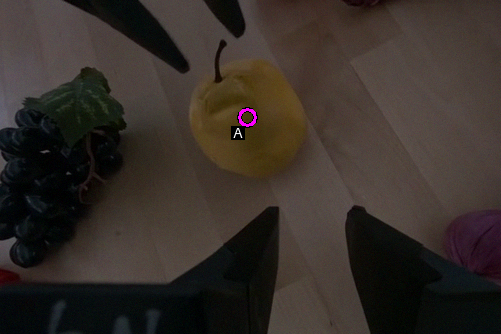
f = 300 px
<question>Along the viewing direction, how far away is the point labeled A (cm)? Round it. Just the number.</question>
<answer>17</answer>
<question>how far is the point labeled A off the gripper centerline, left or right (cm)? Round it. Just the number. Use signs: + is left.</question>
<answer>+3</answer>
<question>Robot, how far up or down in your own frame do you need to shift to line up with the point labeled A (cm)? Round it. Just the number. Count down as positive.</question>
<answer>-2</answer>
